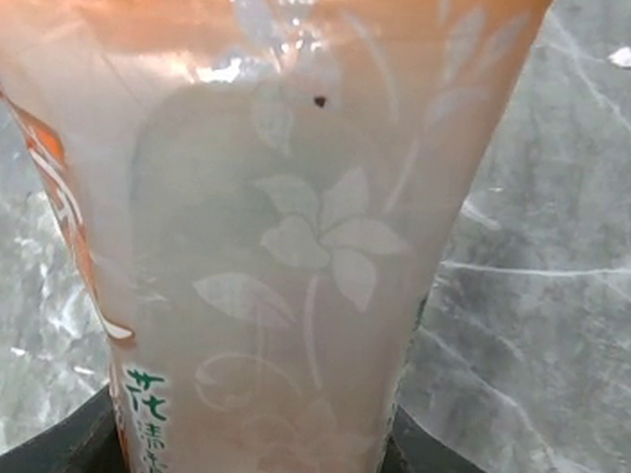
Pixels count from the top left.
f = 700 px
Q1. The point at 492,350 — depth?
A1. 25.9 centimeters.

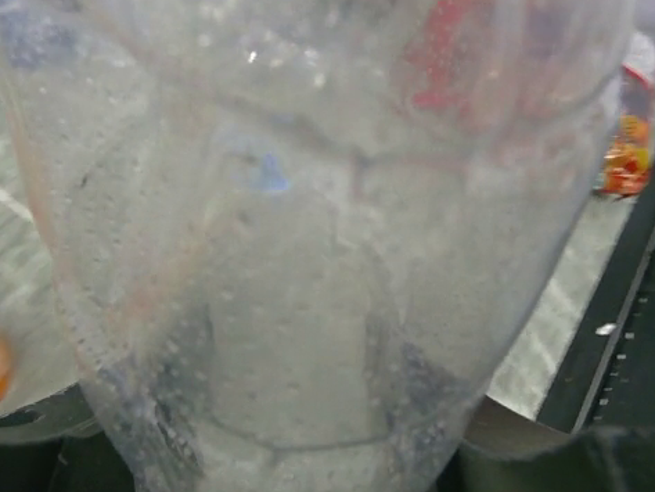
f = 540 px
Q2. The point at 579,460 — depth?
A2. 3.9 centimeters.

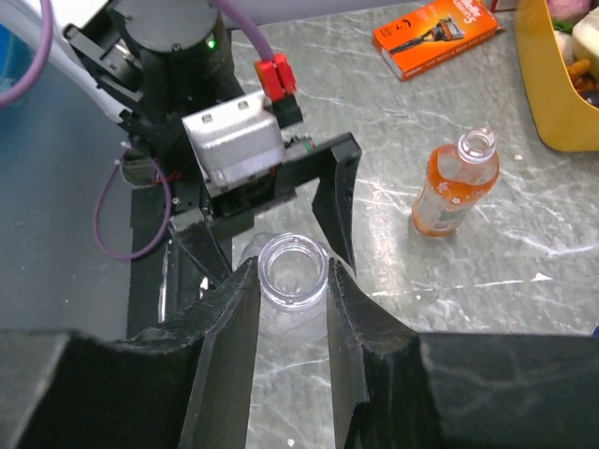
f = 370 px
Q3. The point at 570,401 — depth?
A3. 3.0 centimeters.

